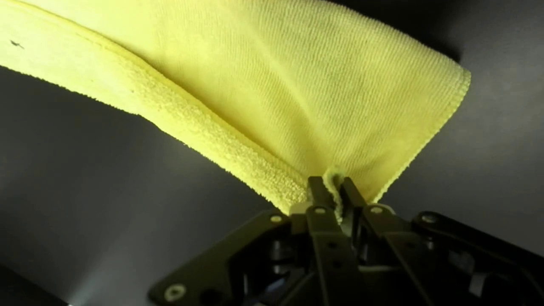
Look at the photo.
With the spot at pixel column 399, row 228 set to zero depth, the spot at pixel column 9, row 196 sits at 29 cm.
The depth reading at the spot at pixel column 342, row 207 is 15 cm.
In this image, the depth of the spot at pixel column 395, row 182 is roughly 23 cm.
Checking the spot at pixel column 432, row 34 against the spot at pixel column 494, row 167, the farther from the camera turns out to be the spot at pixel column 494, row 167.
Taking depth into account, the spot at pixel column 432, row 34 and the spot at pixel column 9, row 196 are 51 cm apart.
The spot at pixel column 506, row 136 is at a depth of 18 cm.
